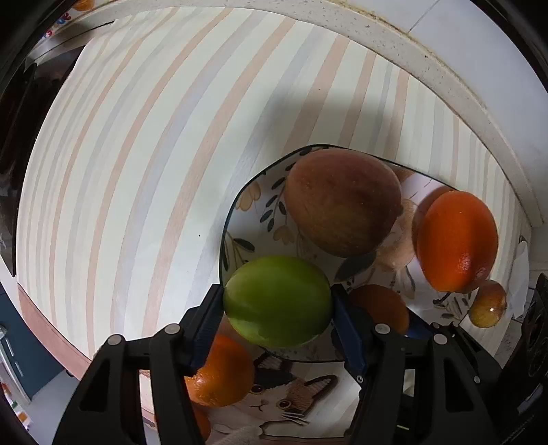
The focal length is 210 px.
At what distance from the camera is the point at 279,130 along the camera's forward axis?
152mm

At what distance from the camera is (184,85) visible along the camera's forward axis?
0.142 meters

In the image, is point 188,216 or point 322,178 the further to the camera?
point 188,216

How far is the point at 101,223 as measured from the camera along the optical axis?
14.3 centimetres

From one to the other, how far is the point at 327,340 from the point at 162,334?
11.8 centimetres

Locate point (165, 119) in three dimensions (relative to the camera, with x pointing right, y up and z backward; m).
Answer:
(-0.095, 0.097, -0.143)

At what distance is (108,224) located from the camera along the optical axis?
0.471 ft

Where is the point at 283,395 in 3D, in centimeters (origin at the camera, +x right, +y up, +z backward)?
(0.8, -16.5, -16.6)

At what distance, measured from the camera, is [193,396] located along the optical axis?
107mm

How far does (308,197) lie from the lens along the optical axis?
0.097 metres

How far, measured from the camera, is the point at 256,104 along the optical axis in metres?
0.149

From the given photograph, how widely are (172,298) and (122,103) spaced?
195mm

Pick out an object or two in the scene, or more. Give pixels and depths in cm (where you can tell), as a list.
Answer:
- large orange fruit [457,239]
- red apple [342,202]: 8.8 cm
- green apple [277,301]: 9.6 cm
- striped tablecloth [154,154]: 14.4 cm
- small yellow-red fruit [488,302]
- speckled ledge [427,65]

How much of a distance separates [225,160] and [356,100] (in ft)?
0.429

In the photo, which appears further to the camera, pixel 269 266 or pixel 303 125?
pixel 303 125

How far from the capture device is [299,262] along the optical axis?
0.367ft

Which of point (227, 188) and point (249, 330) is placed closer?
point (249, 330)

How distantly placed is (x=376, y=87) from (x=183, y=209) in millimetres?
215
